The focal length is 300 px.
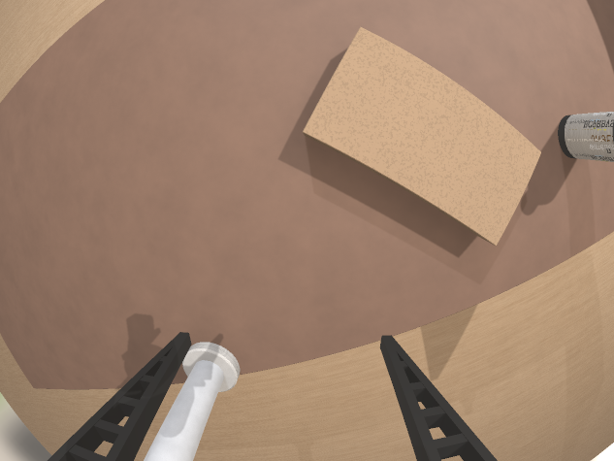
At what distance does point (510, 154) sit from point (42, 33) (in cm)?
214.7

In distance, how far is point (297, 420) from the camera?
1.403m

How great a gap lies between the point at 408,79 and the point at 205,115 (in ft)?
0.782

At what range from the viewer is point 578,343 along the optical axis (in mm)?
1243

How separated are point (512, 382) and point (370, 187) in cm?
179.5

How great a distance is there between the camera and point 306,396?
53.18 inches

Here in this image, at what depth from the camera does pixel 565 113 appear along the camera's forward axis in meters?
0.297

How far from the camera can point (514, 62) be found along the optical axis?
28.9cm

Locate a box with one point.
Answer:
(424,135)

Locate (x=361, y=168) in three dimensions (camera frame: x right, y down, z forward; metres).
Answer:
(0.063, -0.073, 0.337)

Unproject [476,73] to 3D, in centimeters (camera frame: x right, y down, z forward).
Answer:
(21.7, -20.1, 29.9)

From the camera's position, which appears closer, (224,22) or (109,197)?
(224,22)

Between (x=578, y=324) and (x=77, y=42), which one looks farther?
(x=578, y=324)

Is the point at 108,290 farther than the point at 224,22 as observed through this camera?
Yes

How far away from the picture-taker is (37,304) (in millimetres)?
420

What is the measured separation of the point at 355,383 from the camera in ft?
4.324

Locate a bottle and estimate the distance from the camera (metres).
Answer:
(589,136), 0.244 metres

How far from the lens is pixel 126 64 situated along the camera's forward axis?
0.312 m

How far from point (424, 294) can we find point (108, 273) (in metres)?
0.470
